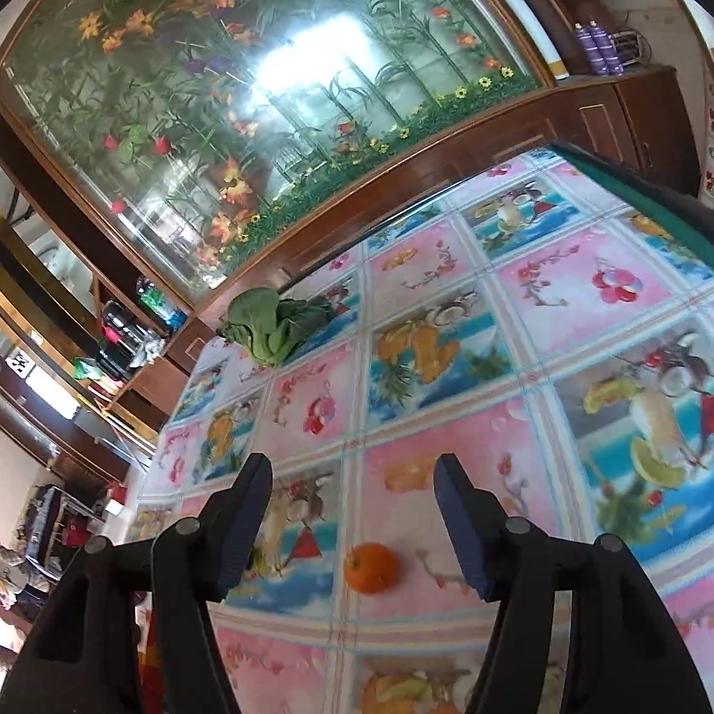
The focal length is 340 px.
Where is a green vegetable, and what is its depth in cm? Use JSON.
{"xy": [269, 325], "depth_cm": 40.6}
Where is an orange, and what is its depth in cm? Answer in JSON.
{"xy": [370, 566], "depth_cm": 16.4}
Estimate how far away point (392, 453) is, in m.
0.236
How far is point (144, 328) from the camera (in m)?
1.561
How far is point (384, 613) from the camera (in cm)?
15.9
